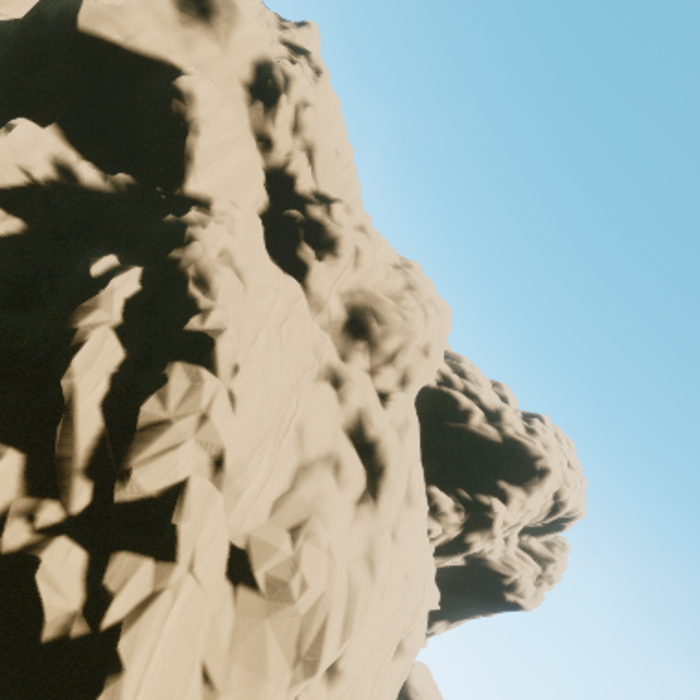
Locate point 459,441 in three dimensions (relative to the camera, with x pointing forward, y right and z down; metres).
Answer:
(42.39, 8.19, 6.78)

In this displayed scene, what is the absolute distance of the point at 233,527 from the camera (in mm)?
19037

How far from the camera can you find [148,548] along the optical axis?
677 inches

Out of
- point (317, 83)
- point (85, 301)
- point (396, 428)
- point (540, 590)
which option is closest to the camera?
point (85, 301)

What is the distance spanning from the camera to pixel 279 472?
21.4 metres

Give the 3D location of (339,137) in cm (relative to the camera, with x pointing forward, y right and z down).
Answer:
(4558, -47, -1587)

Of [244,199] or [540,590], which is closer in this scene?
[244,199]

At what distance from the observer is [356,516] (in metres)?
22.9

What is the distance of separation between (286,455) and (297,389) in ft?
10.1

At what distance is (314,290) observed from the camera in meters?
29.6

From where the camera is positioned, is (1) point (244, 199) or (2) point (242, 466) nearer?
(2) point (242, 466)

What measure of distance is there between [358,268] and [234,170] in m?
7.71

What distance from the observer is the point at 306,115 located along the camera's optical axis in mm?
34942

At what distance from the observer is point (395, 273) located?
35.1 m

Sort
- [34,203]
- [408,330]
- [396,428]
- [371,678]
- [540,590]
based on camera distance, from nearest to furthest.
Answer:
1. [34,203]
2. [371,678]
3. [396,428]
4. [408,330]
5. [540,590]

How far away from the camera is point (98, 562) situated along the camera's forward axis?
54.2ft

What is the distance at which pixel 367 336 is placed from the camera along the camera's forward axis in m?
30.7

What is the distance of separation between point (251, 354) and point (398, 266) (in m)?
17.2

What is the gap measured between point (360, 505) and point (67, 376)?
1157 centimetres

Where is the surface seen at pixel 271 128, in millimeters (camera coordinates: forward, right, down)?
(33696, -4028, -12029)

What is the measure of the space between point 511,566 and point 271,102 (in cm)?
4012

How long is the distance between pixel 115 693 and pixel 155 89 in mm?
24525

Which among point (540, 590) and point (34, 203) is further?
point (540, 590)
